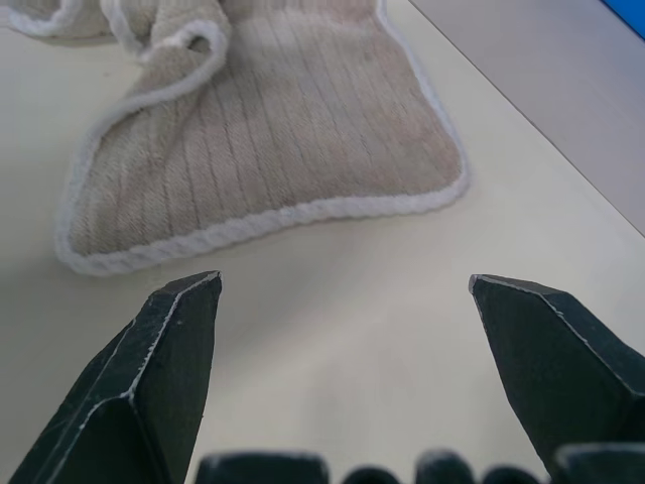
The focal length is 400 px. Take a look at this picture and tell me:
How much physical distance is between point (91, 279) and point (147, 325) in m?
0.114

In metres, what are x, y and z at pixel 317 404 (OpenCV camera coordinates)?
(0.000, 0.064, 0.156)

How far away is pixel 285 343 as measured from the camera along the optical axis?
0.166 meters

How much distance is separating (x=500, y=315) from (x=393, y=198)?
0.407ft

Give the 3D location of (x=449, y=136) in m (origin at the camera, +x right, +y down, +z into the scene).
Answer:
(0.077, -0.061, 0.232)

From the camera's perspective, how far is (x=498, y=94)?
25.9 centimetres

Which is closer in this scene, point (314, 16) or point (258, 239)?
point (258, 239)

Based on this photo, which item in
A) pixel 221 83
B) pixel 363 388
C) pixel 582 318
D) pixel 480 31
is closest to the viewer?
pixel 582 318

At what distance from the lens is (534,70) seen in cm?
27.7

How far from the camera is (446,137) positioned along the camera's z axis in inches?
9.11

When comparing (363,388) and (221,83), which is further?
(221,83)

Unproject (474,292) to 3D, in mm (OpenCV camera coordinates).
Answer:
(39, 13, 99)

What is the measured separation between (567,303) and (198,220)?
5.76 inches

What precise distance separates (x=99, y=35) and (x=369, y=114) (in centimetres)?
15.3

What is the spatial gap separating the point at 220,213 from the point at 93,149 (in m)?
0.066

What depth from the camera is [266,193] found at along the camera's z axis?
0.190 metres

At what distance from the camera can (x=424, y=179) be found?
0.215m

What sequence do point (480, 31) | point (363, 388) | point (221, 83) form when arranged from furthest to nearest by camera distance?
point (480, 31) > point (221, 83) > point (363, 388)

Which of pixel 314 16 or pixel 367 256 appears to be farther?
pixel 314 16

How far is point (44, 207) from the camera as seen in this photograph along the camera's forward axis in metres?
0.169

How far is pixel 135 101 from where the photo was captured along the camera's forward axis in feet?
0.627

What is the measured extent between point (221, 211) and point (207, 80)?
0.229ft

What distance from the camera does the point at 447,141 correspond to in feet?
0.756
